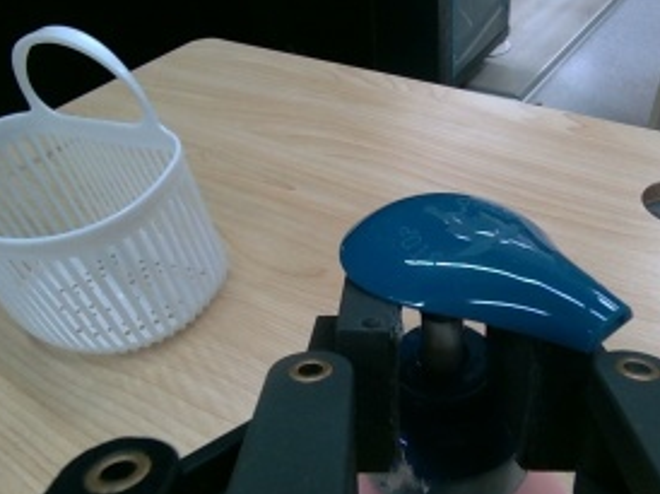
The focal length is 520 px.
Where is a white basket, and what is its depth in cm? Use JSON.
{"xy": [59, 196], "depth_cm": 32.2}
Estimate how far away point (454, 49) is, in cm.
160.9
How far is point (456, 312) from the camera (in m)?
0.083
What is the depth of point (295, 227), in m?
0.349
